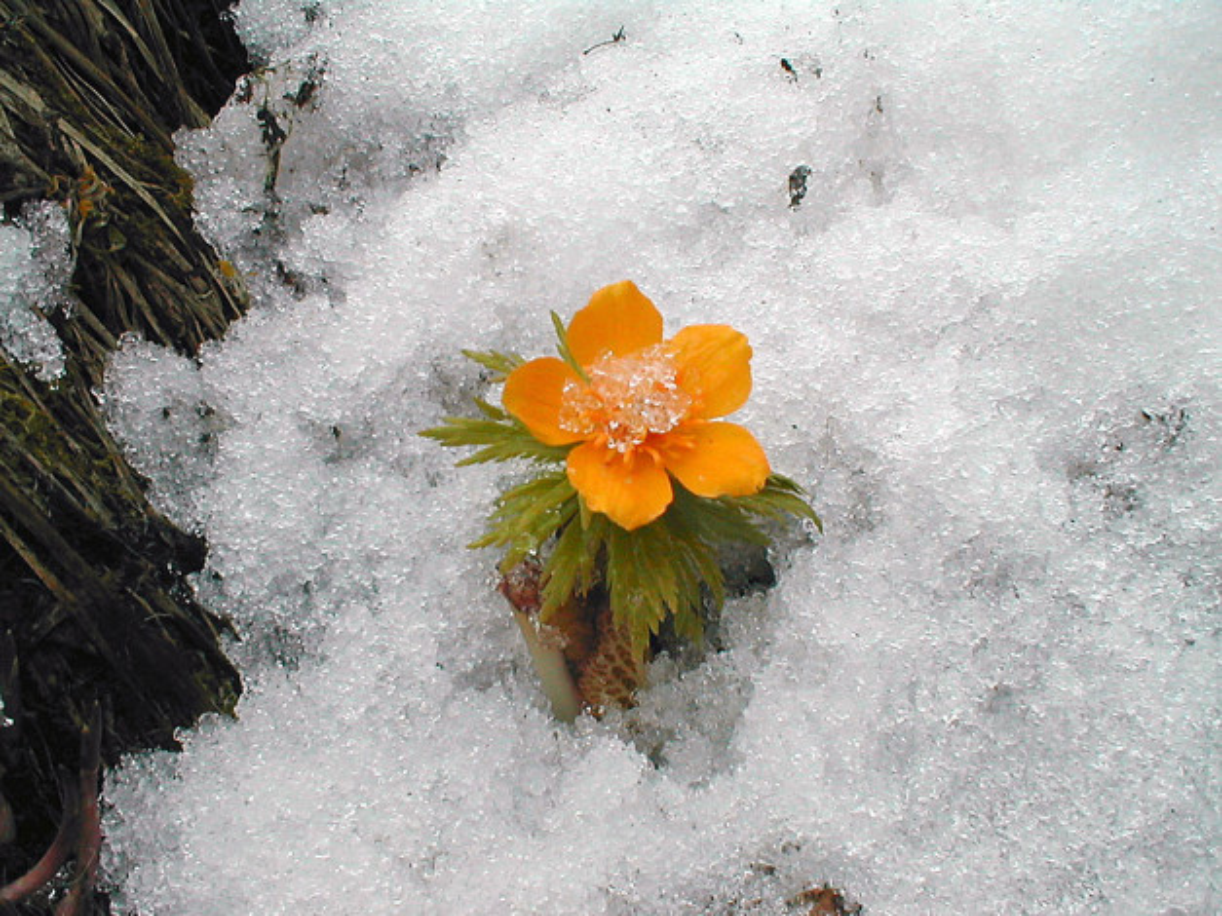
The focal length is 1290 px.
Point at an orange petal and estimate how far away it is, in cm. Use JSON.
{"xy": [620, 484], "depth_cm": 17.1}
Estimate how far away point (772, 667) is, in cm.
21.5
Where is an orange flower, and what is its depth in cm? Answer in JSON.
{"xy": [642, 408], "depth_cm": 17.2}
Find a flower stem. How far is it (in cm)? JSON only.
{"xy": [538, 644], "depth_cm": 20.7}
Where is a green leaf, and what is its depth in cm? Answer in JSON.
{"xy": [529, 517], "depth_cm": 18.0}
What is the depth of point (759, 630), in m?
0.219
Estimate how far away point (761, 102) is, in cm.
24.7
